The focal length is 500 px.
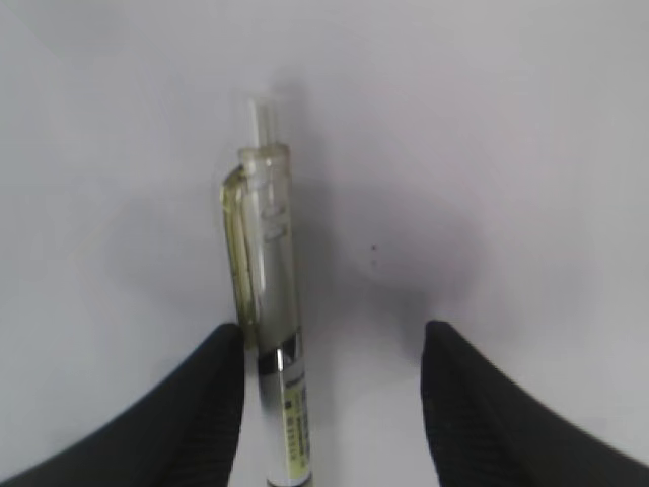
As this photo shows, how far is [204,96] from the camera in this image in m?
0.107

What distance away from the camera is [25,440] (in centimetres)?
12.8

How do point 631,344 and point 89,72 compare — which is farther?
point 631,344

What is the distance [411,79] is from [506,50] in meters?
0.021

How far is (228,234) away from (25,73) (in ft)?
0.174

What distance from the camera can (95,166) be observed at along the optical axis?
110mm

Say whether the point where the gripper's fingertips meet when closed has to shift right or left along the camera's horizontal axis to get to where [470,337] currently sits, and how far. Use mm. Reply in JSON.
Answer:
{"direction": "right", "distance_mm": 34}

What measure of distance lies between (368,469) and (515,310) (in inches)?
2.28

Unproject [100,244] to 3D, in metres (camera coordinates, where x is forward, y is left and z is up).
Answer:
(0.115, 0.051, -0.004)

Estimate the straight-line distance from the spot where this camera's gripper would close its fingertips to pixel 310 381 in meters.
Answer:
0.012

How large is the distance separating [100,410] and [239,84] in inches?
3.45

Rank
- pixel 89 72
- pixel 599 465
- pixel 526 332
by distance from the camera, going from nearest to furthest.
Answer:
pixel 599 465 < pixel 89 72 < pixel 526 332

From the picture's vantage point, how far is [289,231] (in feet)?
0.359

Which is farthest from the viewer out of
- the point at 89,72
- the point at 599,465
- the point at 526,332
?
the point at 526,332

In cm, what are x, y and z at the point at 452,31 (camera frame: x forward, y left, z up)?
(10.6, -2.7, 4.1)

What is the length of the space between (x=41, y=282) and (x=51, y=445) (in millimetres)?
45

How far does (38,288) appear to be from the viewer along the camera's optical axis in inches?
4.60

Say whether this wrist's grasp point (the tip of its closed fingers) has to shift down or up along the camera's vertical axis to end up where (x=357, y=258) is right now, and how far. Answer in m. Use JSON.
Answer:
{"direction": "up", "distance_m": 0.024}

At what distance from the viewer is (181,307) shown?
4.72 inches

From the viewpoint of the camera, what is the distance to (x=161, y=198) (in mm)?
113

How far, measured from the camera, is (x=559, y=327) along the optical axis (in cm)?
12.6

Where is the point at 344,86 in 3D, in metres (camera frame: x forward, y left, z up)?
(0.108, -0.004, 0.030)

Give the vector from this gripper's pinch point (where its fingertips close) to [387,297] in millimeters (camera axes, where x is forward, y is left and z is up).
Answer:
(2, -13, 14)

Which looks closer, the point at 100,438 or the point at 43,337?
the point at 100,438

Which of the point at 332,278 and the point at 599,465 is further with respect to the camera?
the point at 332,278

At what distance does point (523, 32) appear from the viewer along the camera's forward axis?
10.7 centimetres

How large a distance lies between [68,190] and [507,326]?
0.356 feet
